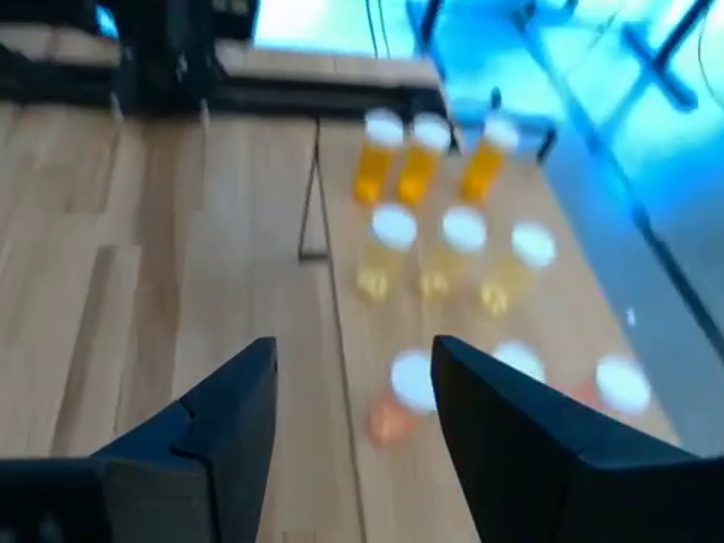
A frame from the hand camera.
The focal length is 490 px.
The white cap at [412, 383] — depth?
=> 220 mm
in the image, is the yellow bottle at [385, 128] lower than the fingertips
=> No
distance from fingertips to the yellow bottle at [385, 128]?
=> 253 mm
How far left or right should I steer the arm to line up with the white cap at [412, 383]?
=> 33 mm to the right
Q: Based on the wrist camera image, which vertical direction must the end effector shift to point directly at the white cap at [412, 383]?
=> Down
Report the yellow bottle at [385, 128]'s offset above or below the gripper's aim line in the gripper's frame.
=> 30 mm up
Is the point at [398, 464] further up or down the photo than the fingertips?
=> Down
